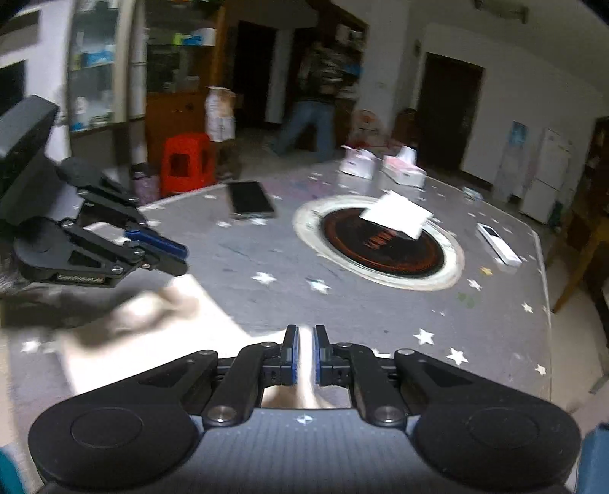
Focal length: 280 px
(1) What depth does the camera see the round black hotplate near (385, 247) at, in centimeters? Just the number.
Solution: 46.2
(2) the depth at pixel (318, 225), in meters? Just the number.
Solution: 0.490
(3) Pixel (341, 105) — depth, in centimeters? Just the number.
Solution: 359.5
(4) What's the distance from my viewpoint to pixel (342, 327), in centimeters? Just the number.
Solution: 29.8
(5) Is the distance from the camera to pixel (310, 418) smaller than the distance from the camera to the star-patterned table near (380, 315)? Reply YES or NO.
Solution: YES
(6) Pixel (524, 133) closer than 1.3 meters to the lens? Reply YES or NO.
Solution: NO
